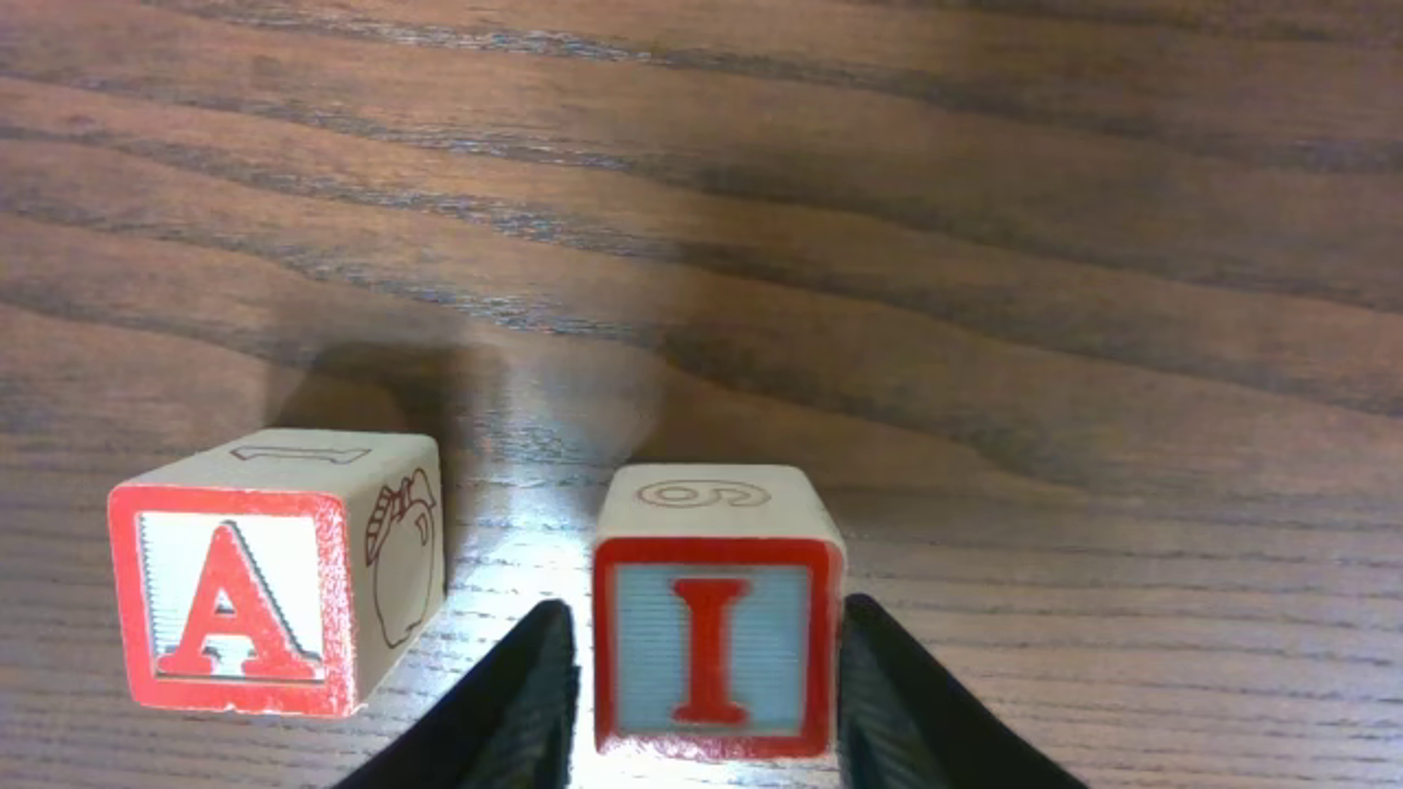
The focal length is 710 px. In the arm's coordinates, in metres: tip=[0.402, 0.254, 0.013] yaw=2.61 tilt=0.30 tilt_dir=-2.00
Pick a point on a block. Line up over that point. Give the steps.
Block: pixel (279, 533)
Spot straight below the gripper: (693, 652)
Gap right in the picture ≈ -0.050 m
Gap up in the picture ≈ 0.018 m
Picture right, in the arm's axes = (cos(yaw), sin(yaw)) = (cos(2.61), sin(2.61)) = (-0.862, 0.507)
Picture up, in the arm's axes = (-sin(yaw), cos(yaw)) = (-0.507, -0.862)
Move = gap right × picture right + gap up × picture up = -0.050 × (-0.862, 0.507) + 0.018 × (-0.507, -0.862) = (0.034, -0.041) m
Target = tip + move = (0.402, 0.254) + (0.034, -0.041) = (0.436, 0.213) m
Length of the move = √(0.034² + (-0.041)²) = 0.053 m
Lined up already (within 0.02 m)? 0.053 ≥ 0.02, so no
